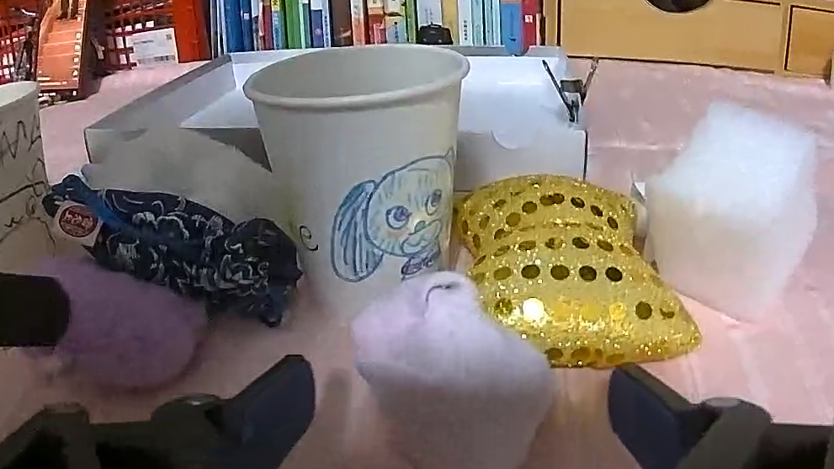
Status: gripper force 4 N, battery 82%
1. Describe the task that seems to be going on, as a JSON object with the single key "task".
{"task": "picking up a soft pale lilac object from a table"}
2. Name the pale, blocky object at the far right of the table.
A white foam or sponge block
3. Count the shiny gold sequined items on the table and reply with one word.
One
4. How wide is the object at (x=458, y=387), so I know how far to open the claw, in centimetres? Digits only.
6.0
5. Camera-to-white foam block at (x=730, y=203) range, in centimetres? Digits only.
19.6
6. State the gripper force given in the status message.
4 N
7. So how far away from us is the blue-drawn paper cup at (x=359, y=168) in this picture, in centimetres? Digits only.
19.0
